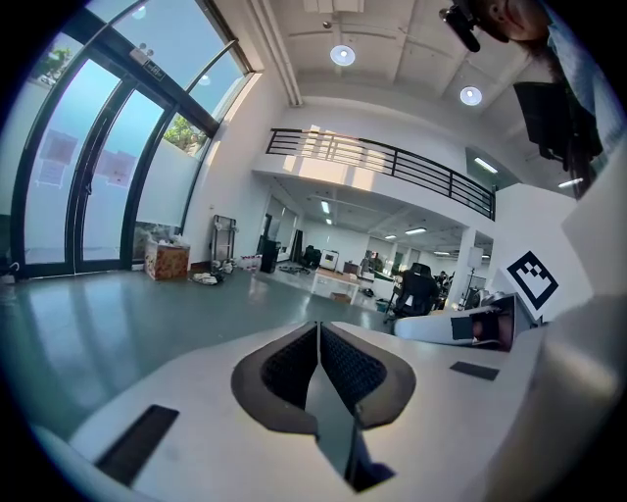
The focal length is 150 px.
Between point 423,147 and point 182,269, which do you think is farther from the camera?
point 423,147

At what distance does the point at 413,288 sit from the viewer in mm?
1955

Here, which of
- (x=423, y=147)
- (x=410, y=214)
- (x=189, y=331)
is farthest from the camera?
(x=410, y=214)

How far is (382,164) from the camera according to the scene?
284.7 centimetres

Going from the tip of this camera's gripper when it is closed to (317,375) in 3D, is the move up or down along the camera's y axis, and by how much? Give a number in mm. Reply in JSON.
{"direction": "down", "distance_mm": 945}

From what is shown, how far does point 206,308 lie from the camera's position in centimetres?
137.7

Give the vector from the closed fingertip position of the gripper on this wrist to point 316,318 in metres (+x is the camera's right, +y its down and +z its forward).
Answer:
(-0.019, 0.904, 1.864)

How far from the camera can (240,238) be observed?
11.281ft

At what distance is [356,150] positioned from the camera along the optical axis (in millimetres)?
2930

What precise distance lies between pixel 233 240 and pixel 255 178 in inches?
63.90

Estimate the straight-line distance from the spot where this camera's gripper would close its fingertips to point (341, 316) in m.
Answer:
2.370

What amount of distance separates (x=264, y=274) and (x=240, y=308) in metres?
2.425

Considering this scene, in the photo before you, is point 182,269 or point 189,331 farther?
point 182,269

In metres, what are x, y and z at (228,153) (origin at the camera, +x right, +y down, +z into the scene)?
(-1.680, -1.829, 2.267)

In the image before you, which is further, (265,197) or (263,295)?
(265,197)

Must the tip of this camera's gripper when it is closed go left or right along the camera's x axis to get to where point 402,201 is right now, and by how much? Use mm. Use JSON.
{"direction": "right", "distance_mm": 1686}

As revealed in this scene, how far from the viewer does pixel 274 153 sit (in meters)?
3.185

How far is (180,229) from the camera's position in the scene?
2045 millimetres

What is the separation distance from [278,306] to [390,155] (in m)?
3.717

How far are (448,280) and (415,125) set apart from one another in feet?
16.174

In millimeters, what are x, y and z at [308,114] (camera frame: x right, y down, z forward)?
(-254, -3601, 3113)

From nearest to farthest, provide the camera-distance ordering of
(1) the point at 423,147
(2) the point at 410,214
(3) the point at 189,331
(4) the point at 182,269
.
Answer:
(3) the point at 189,331
(4) the point at 182,269
(1) the point at 423,147
(2) the point at 410,214

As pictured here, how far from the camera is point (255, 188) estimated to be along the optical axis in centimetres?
347.2

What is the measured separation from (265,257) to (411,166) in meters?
4.577

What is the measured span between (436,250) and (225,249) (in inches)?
301.93

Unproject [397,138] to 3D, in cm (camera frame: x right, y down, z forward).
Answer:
(187.0, -262.3, 276.0)

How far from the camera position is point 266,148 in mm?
3192
